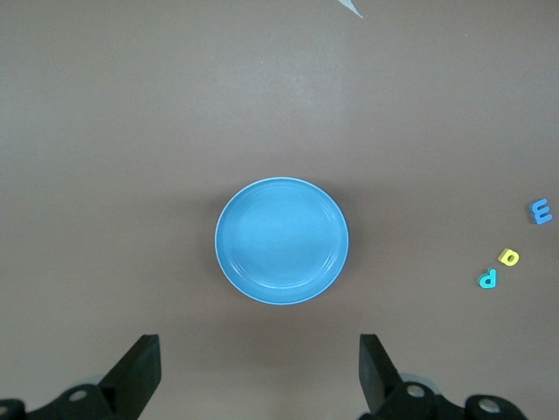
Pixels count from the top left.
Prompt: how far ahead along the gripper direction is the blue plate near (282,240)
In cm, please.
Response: I'd say 35.4 centimetres.

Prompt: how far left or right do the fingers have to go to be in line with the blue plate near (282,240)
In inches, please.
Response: Estimate: 0.4 inches right.

